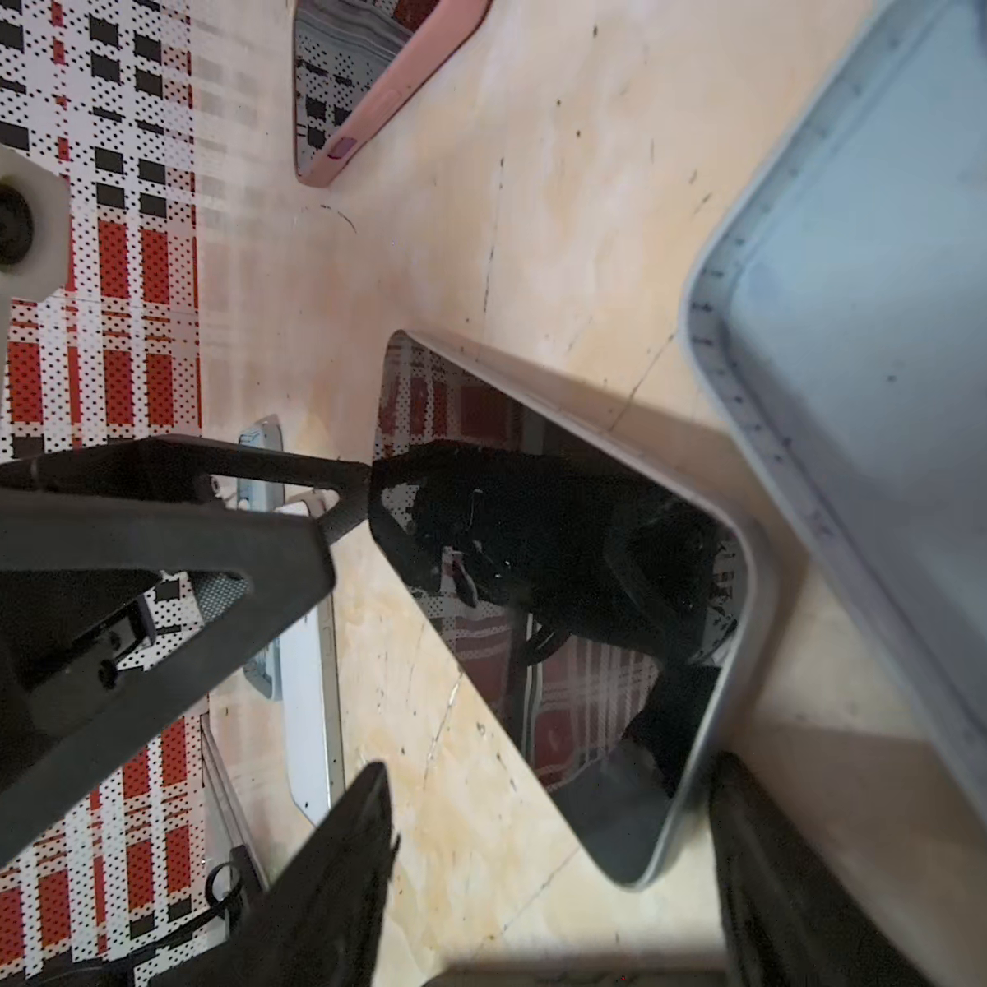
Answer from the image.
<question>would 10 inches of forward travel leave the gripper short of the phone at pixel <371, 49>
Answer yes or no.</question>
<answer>no</answer>
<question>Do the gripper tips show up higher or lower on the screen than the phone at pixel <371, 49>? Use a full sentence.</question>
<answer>The gripper tips are lower in the frame.</answer>
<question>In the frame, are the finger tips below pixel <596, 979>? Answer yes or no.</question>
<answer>No.</answer>
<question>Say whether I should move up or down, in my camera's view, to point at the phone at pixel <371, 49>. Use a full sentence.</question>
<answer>In image space, the end effector points at the phone at pixel <371, 49> after moving up.</answer>
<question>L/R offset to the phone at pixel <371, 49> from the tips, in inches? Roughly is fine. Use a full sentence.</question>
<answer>I need to move sideways to line up with the phone at pixel <371, 49>, and the move is 2 inches to the left.</answer>
